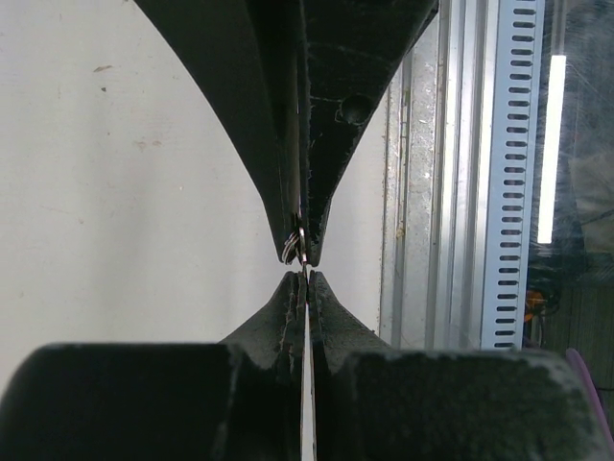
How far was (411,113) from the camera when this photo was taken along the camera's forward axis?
311 millimetres

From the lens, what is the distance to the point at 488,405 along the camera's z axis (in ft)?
0.100

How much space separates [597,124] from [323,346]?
0.360 metres

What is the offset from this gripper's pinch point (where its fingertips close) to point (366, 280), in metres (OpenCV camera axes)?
(0.049, 0.021, 0.170)

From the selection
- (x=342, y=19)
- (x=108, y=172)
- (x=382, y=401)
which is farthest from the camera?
(x=108, y=172)

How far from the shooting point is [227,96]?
8.4 centimetres

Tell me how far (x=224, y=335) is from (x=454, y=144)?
0.252m

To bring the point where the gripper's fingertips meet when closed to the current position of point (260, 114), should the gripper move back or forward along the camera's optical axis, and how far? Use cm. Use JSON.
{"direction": "back", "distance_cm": 6.3}

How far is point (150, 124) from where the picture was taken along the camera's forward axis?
307 millimetres

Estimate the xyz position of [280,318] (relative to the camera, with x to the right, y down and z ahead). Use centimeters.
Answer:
(-0.7, 2.1, 9.4)

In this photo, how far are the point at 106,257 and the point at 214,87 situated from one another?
0.280 m

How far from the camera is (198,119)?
307mm

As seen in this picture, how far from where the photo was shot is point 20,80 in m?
0.302

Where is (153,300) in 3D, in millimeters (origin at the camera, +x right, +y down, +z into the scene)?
(-130, 56, 318)

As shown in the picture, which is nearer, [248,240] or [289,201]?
[289,201]

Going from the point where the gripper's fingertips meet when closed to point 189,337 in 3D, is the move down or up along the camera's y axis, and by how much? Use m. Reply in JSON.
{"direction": "down", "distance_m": 0.070}

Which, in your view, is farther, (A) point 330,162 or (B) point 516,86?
(B) point 516,86

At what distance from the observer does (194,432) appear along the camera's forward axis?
0.029m

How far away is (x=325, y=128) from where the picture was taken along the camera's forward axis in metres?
0.090

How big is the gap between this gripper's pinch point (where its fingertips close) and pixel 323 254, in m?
0.168

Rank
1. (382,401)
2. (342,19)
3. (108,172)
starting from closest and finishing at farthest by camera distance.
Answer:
1. (382,401)
2. (342,19)
3. (108,172)

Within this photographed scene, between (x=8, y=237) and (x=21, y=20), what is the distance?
17.5 centimetres

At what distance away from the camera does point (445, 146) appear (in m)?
0.314

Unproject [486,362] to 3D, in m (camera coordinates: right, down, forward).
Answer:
(0.016, 0.011, 0.033)

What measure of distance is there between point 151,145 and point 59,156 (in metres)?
0.077

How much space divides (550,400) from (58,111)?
0.372 meters

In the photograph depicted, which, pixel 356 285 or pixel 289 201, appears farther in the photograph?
pixel 356 285
